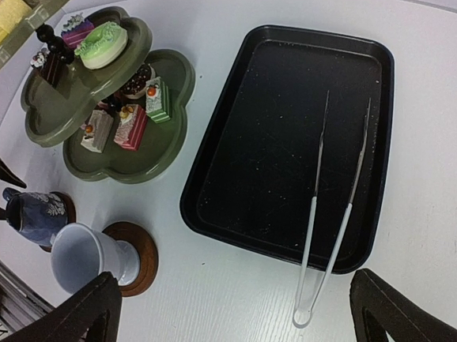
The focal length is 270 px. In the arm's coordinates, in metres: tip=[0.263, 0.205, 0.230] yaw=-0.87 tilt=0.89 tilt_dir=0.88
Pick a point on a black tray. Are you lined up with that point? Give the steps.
Black tray: pixel (248, 191)
Where the gripper would land if lowered vertically: (279, 271)
Gap right in the image: about -0.034 m
Gap up in the image: about 0.104 m
Image right, in the arm's axes = (cos(yaw), sin(yaw)) = (cos(-0.87), sin(-0.87)) = (0.645, -0.764)
Image up, in the arm's axes = (-sin(yaw), cos(yaw)) = (0.764, 0.645)
Move = gap right * image right + gap up * image up = -0.034 * (0.645, -0.764) + 0.104 * (0.764, 0.645) = (0.058, 0.093) m
New position = tip + move = (0.263, 0.205) + (0.058, 0.093) = (0.321, 0.298) m
Length of the move = sqrt(0.058^2 + 0.093^2) = 0.110 m
Lined up (within 0.02 m)? 0.110 >= 0.02, so no
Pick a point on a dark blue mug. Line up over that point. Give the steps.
Dark blue mug: pixel (38, 216)
Where the gripper would land if lowered vertically: (279, 271)
Gap right in the image: about -0.347 m
Gap up in the image: about 0.060 m
Image right, in the arm's axes = (cos(yaw), sin(yaw)) = (cos(-0.87), sin(-0.87)) = (0.645, -0.764)
Image up, in the arm's axes = (-sin(yaw), cos(yaw)) = (0.764, 0.645)
Move = gap right * image right + gap up * image up = -0.347 * (0.645, -0.764) + 0.060 * (0.764, 0.645) = (-0.178, 0.304) m
New position = tip + move = (0.263, 0.205) + (-0.178, 0.304) = (0.085, 0.509) m
Length of the move = sqrt((-0.178)^2 + 0.304^2) = 0.352 m
Lined up before moving (within 0.02 m)? 0.352 >= 0.02, so no
